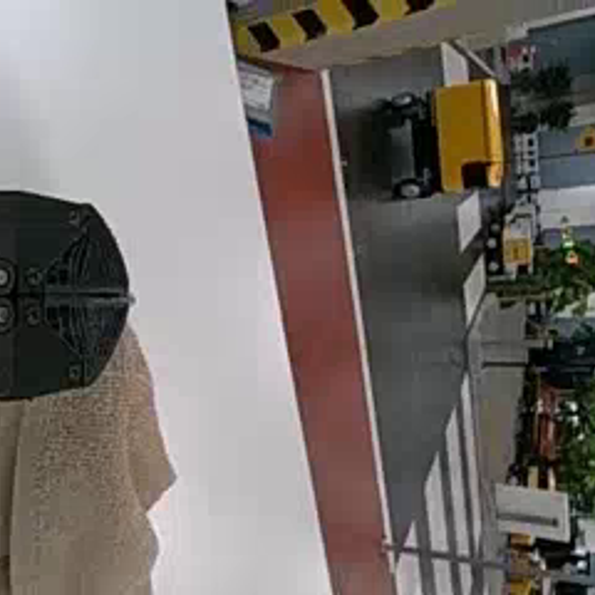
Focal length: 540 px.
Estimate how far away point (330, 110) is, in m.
2.93
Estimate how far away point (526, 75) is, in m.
12.66
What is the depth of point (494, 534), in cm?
706.1
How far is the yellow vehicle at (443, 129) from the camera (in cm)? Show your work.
Real span ≈ 70.0 cm
Opposite edges: (439, 91), (452, 192)
Span in pixels = √((452 - 439)² + (192 - 91)²) = 102 px
Distance from the camera = focal length × real span / span in pixels = 540 × 70.0 / 102 = 370.6 cm
